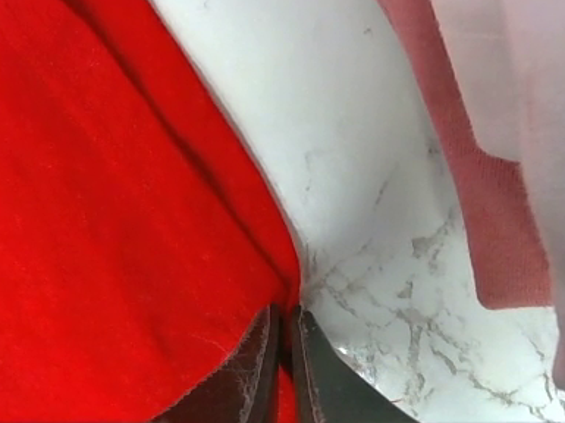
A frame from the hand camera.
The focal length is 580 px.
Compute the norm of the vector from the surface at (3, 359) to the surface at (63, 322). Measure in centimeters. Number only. 2.9
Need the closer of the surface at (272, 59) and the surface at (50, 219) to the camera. surface at (272, 59)
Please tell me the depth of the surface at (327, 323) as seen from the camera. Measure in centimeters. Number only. 15.0
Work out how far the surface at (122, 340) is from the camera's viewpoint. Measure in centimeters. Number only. 16.4
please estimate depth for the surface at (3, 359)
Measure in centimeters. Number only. 17.8
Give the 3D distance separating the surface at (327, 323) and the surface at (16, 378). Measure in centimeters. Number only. 10.3
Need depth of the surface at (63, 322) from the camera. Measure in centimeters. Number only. 16.8
